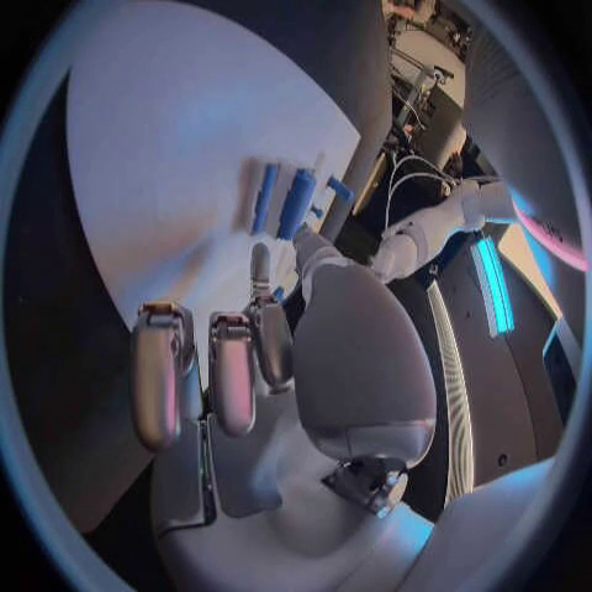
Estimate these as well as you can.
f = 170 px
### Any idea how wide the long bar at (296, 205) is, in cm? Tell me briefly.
Looks like 2.4cm.

